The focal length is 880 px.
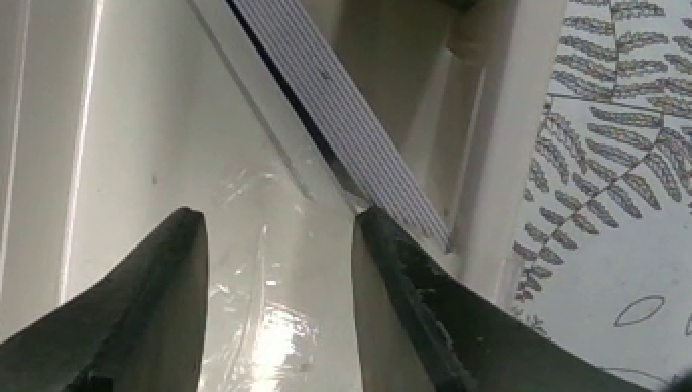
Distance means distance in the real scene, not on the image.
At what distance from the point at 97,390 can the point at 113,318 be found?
0.021 metres

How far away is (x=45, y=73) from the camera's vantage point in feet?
0.592

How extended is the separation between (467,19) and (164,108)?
7.1 centimetres

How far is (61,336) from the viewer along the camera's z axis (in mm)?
89

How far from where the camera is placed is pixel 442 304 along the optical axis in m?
0.101

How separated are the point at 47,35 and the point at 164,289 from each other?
95 mm

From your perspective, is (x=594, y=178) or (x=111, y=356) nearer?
(x=111, y=356)

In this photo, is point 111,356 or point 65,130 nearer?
point 111,356

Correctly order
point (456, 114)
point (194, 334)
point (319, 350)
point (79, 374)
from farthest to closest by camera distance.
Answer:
point (319, 350) → point (456, 114) → point (194, 334) → point (79, 374)

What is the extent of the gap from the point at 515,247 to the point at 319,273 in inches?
1.81

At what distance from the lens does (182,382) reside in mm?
114

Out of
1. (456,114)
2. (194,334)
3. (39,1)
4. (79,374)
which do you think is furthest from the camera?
(456,114)

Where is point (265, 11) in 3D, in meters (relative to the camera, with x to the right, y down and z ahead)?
(-0.013, -0.030, 0.138)

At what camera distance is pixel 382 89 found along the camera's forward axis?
0.638ft

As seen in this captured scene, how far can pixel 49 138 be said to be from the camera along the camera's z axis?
0.623 feet

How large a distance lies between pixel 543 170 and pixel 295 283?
0.208 ft

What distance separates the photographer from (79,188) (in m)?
0.204

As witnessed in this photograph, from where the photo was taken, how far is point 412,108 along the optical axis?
196 mm

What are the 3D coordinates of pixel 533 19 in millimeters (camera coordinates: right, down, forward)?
(29, -28, 136)

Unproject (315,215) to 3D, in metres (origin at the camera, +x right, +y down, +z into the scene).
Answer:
(-0.007, 0.004, 0.204)

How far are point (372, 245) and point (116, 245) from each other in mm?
100

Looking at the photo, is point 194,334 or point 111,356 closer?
point 111,356

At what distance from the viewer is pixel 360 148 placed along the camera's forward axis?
0.471 feet
